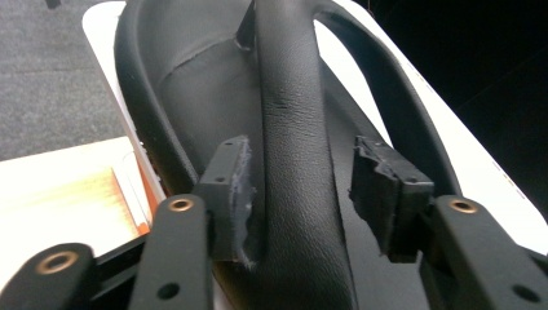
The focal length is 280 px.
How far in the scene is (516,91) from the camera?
882 mm

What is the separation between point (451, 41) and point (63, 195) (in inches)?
48.34

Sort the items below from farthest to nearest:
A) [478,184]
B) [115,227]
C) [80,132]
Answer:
[80,132] > [115,227] > [478,184]

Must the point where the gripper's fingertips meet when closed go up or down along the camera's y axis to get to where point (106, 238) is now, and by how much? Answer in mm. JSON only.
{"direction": "down", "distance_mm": 73}

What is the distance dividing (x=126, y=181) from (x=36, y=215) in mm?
73

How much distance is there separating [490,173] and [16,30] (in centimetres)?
142.2

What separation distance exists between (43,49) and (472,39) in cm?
152.3

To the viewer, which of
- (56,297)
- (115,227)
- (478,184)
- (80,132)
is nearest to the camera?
(56,297)

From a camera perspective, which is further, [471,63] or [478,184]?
[471,63]

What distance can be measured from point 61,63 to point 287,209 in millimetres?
1246

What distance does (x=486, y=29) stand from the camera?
36.60 inches

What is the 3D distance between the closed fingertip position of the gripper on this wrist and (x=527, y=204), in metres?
0.218

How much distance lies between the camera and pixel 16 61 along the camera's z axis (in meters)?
0.948

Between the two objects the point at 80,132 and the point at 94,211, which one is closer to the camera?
the point at 94,211

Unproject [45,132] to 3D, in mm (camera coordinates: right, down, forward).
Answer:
(-716, -72, 873)

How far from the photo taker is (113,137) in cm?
94.5

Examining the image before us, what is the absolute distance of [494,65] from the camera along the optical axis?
0.931 m

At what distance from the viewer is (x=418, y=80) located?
0.807 ft

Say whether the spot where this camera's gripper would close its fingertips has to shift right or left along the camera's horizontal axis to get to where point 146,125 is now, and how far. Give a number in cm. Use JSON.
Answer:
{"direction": "left", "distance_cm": 6.2}

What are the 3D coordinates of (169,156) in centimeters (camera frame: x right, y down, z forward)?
(-3.7, 0.1, 10.1)

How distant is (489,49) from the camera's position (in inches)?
36.80

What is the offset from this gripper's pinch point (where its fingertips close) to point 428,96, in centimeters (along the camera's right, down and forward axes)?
(12.2, -5.3, 12.8)

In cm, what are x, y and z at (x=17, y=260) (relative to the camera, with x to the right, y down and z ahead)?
(-20.4, 8.4, 22.1)

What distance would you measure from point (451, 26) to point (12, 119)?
59.08 inches

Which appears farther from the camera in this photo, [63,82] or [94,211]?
[63,82]

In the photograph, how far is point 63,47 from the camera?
104.0 centimetres

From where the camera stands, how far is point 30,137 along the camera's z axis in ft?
2.787
